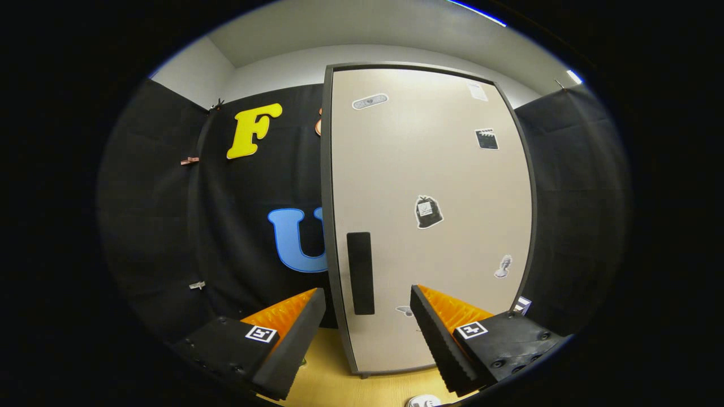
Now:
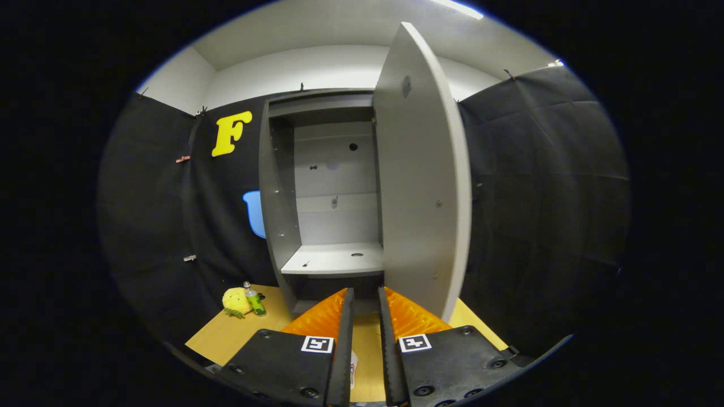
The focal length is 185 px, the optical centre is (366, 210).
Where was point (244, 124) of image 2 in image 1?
[271, 119]
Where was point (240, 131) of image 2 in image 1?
[265, 128]
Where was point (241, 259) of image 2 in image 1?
[260, 289]
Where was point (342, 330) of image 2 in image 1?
on the gripper
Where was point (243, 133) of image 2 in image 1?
[270, 129]
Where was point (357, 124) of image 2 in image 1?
hidden
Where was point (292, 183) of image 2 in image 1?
hidden
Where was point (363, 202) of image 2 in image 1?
hidden
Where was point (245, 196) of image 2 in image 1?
[273, 211]
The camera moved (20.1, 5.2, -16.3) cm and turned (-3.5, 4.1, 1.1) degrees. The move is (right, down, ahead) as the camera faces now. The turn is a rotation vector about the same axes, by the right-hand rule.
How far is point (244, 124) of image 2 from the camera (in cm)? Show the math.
In image 1: (271, 119)
Lens distortion: too large to triangulate
Estimated depth ≈ 76.9 cm
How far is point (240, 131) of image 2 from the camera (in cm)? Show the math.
In image 1: (265, 128)
Lens distortion: too large to triangulate
Estimated depth ≈ 76.9 cm
